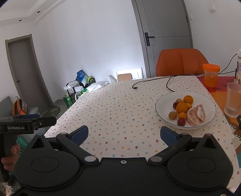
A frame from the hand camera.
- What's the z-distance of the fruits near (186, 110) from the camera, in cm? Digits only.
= 31.1
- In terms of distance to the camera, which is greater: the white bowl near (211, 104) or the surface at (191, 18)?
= surface at (191, 18)
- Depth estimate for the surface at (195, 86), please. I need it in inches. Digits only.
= 19.1
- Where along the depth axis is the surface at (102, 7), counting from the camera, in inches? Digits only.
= 57.0
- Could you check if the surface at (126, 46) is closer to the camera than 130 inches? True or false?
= True
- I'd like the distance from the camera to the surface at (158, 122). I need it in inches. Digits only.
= 13.2
